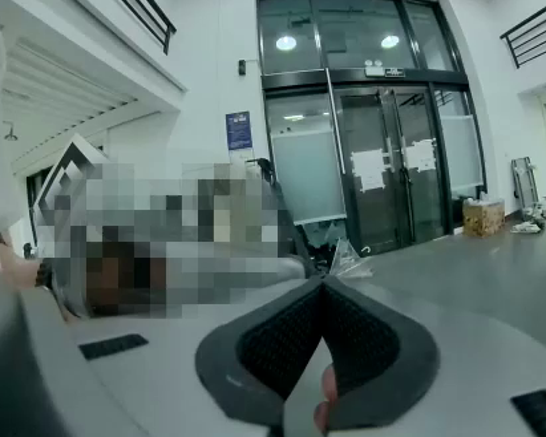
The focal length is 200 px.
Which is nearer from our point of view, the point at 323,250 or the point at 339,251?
the point at 339,251

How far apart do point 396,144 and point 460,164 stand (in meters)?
1.308

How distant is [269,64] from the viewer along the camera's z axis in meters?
2.422

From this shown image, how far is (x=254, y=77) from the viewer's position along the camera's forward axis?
2186 millimetres

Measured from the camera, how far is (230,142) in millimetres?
2361

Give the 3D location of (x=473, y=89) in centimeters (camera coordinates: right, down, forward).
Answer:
(335.4, -210.3, 185.3)

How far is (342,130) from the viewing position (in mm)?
2454

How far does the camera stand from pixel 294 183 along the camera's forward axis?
2713 millimetres

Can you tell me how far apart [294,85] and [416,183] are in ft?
7.652

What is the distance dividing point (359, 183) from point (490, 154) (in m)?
2.454

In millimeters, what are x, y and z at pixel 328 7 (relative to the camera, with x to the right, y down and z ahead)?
(723, -3468, 2110)

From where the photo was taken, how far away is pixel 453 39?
5.762 ft

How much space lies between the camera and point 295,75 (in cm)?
232.4

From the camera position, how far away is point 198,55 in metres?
2.203

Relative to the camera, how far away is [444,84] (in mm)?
2038

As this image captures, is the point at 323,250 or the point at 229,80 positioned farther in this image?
the point at 323,250

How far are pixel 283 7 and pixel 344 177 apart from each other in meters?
3.017

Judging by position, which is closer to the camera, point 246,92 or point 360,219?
point 246,92

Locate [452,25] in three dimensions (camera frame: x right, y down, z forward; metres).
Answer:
(3.153, -3.496, 1.637)

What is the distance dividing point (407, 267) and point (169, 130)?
11.498ft

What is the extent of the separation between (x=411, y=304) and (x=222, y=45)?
375.8 centimetres
